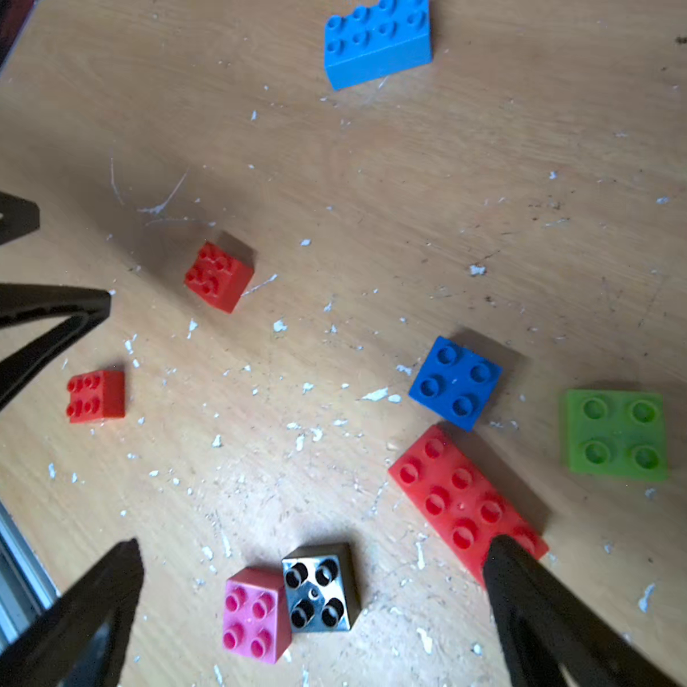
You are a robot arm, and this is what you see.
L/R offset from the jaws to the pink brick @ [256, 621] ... left: 2.4 cm
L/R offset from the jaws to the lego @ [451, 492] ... right: 6.6 cm
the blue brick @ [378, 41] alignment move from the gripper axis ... right: 4.4 cm / up: 13.4 cm
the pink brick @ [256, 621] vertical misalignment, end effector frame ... down: 11.8 cm
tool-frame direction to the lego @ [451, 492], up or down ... down
